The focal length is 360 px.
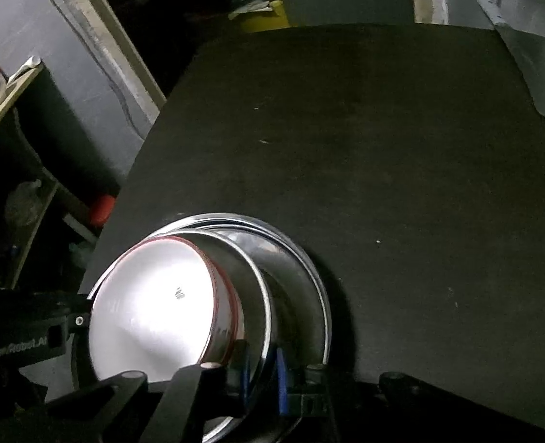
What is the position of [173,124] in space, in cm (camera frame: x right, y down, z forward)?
(-11.0, -11.1, 38.1)

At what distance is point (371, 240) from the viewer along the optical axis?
0.242 metres

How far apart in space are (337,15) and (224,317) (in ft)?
3.665

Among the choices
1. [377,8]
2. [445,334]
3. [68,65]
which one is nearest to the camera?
[445,334]

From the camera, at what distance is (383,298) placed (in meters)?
0.217

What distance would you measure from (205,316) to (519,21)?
0.608m

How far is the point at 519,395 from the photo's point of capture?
0.515 ft

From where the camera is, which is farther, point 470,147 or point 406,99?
point 406,99

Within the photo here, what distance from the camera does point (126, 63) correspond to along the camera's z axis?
0.819m

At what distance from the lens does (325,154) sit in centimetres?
29.7

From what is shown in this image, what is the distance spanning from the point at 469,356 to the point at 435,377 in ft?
0.084

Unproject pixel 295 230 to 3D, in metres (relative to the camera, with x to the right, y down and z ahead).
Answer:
(0.017, 0.006, 0.262)

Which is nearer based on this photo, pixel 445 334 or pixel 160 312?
pixel 160 312

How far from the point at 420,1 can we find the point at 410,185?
0.585 m

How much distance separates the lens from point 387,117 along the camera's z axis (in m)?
0.303

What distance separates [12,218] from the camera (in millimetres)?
975

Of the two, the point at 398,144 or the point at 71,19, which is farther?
the point at 71,19

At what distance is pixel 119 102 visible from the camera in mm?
920

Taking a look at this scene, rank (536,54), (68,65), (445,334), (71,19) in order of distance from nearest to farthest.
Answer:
(445,334), (536,54), (71,19), (68,65)

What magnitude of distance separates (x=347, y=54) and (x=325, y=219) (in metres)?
0.229

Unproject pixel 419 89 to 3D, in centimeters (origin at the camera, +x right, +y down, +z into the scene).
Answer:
(14.4, -13.4, 31.6)

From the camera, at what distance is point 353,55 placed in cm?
37.2

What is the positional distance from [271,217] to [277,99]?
0.147 m
